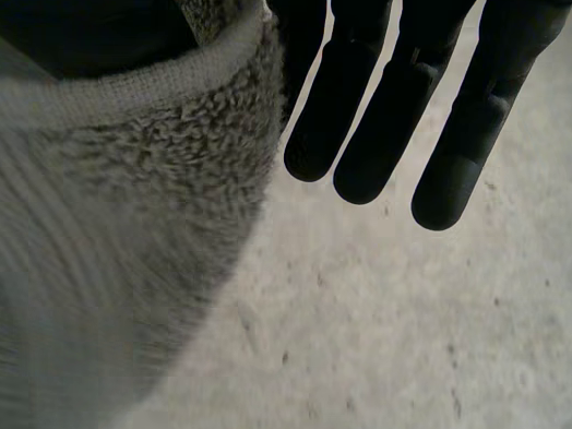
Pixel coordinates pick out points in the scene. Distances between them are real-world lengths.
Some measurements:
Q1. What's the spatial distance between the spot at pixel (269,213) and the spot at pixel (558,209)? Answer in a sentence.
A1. It comes to 59 centimeters.

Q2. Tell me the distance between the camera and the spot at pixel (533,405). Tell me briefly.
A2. 63 centimeters or so.

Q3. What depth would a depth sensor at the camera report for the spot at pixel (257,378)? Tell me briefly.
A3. About 52 centimeters from the camera.

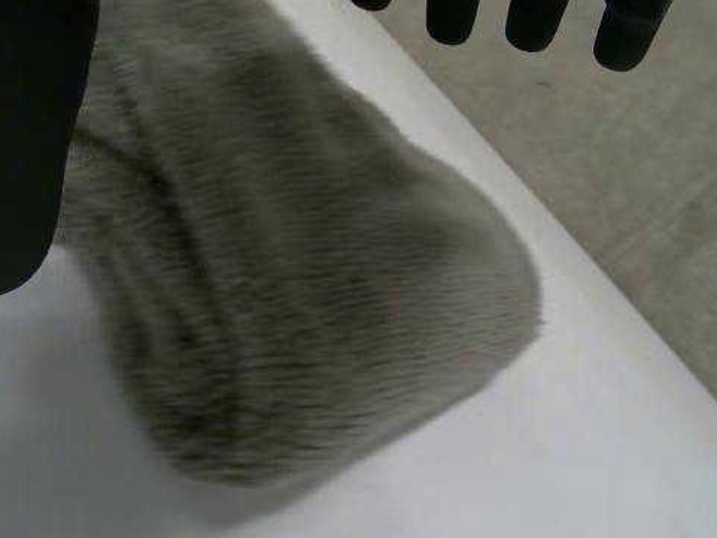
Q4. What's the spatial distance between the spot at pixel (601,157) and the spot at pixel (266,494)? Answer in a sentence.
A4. It comes to 62 centimeters.

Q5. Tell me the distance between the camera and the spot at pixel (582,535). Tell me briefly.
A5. 26 centimeters or so.

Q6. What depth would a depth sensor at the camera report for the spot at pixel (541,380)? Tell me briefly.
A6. About 33 centimeters from the camera.

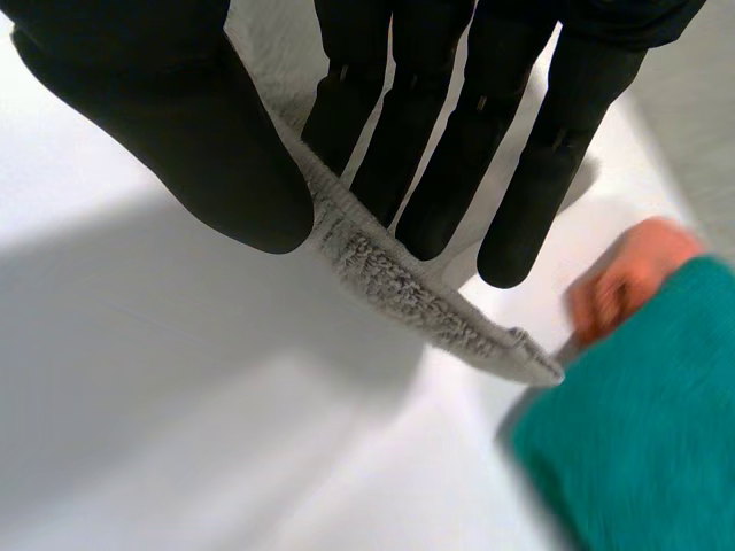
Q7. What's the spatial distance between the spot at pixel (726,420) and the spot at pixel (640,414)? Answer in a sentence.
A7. It comes to 5 centimeters.

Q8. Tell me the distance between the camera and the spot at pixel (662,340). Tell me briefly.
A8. 24 centimeters or so.

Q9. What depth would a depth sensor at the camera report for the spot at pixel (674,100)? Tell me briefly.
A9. About 55 centimeters from the camera.

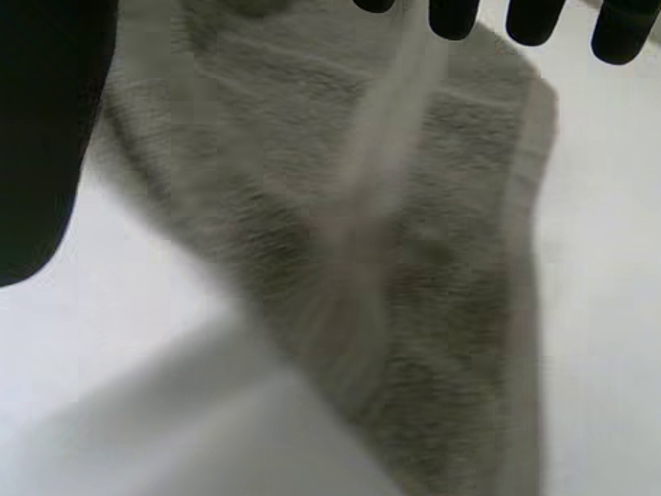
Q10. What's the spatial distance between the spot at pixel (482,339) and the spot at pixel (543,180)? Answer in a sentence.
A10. It comes to 13 centimeters.

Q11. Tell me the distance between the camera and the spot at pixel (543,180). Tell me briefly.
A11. 32 centimeters or so.

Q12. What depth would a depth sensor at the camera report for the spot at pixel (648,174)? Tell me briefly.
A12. About 36 centimeters from the camera.

